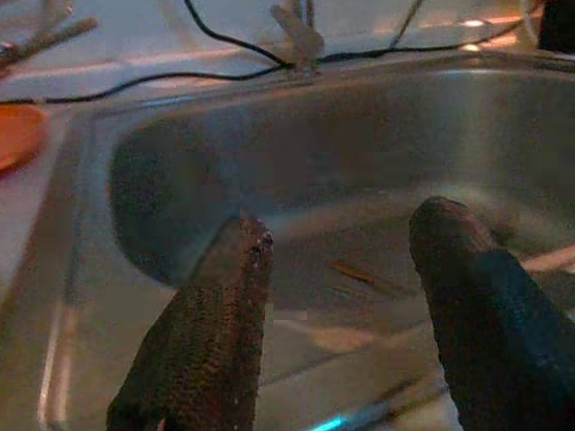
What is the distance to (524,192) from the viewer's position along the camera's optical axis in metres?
0.500

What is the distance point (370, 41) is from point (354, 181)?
20.7 cm

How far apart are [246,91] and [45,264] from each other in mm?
324

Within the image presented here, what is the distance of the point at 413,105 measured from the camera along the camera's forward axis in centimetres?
52.6

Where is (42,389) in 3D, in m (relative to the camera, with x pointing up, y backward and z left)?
(-0.052, -0.130, 0.073)

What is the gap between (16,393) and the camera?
130mm

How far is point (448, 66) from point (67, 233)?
489 millimetres

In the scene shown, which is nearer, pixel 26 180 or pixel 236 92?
pixel 26 180

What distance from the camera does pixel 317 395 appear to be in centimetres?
11.4

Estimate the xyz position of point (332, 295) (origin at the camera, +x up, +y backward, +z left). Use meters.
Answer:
(-0.082, -0.435, -0.047)

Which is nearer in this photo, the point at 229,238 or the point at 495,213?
the point at 229,238

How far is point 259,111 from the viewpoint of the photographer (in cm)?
46.7

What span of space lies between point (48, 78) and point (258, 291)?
48.8cm

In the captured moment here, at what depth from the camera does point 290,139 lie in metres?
0.492

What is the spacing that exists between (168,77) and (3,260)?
13.79 inches

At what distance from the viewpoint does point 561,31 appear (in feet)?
1.631

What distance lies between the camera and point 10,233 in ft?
0.742

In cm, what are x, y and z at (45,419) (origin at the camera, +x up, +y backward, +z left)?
(-5.6, -12.1, 6.7)

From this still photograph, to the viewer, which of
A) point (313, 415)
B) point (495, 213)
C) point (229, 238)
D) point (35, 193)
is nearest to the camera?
point (229, 238)

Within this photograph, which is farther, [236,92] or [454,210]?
[236,92]

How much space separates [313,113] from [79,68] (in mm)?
268

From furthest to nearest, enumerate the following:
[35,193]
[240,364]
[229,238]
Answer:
1. [35,193]
2. [229,238]
3. [240,364]

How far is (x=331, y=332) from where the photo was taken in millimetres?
134
